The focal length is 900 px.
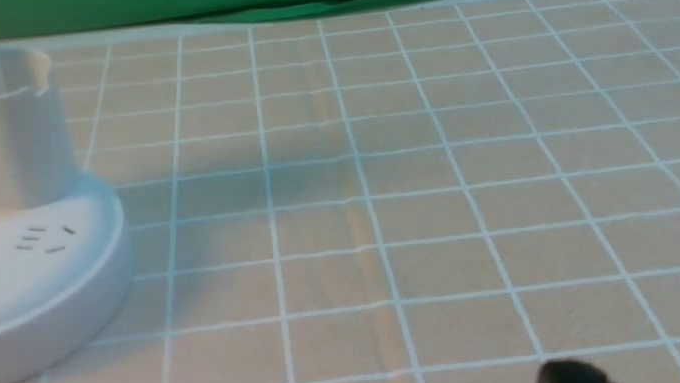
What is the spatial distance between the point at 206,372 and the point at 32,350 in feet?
0.22

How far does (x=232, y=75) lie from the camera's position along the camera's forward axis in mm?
553

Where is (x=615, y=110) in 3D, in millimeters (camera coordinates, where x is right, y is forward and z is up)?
(148, 495, 44)

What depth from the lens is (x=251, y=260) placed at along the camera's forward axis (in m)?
0.41

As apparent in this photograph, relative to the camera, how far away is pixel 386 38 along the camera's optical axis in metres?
0.58

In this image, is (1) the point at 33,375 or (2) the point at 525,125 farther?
(2) the point at 525,125

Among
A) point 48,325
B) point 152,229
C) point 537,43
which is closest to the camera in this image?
point 48,325

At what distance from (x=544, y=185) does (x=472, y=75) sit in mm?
116

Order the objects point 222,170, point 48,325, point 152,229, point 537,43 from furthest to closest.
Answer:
point 537,43
point 222,170
point 152,229
point 48,325

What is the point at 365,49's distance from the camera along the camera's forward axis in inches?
22.56

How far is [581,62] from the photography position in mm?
542

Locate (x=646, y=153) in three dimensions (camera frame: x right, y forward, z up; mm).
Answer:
(153, 460, 19)

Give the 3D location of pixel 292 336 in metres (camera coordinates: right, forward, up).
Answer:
(-0.019, 0.366, -0.059)

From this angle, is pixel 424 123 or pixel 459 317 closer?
pixel 459 317

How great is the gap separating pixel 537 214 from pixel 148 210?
0.19 meters

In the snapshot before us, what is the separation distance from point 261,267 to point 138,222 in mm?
73

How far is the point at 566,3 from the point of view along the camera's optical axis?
61.1 centimetres

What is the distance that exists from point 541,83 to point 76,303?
29.6cm

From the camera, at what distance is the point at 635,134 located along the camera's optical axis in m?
0.47

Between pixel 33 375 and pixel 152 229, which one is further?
pixel 152 229

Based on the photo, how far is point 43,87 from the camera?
38.2 centimetres

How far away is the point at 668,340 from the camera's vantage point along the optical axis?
35.4 cm

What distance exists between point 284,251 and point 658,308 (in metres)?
0.16
